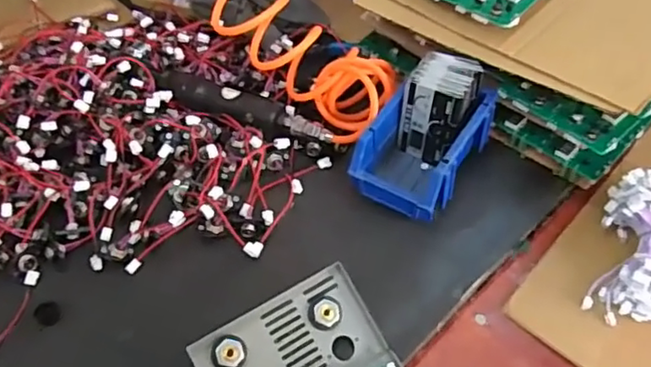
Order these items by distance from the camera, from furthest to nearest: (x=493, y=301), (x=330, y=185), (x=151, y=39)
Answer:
1. (x=151, y=39)
2. (x=330, y=185)
3. (x=493, y=301)

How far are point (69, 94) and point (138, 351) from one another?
318 millimetres

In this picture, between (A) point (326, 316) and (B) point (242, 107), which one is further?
(B) point (242, 107)

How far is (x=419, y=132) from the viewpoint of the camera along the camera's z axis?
0.676 m

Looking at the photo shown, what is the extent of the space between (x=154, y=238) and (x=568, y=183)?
458 mm

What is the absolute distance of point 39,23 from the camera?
81.7cm

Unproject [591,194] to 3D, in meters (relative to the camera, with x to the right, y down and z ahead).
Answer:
(0.299, 0.012, 0.687)

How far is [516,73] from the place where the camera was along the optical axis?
2.094 ft

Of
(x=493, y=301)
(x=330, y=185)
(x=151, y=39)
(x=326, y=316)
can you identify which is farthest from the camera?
(x=151, y=39)

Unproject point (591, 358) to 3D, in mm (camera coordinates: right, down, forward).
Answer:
(249, 164, 579)

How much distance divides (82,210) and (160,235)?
99 millimetres

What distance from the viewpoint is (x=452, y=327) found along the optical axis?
61.1 centimetres

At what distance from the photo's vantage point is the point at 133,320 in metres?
0.604

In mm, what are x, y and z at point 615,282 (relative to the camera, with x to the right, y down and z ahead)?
(285, 97, 602)

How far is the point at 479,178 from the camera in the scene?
2.237 feet

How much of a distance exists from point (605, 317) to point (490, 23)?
0.327m

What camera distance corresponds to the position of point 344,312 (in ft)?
1.875

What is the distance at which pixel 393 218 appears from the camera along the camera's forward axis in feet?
2.169

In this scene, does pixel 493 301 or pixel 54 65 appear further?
pixel 54 65

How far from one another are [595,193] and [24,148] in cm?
65.6

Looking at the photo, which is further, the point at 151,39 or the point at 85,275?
the point at 151,39

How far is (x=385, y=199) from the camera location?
2.132ft

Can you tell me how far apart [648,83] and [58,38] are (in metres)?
0.722
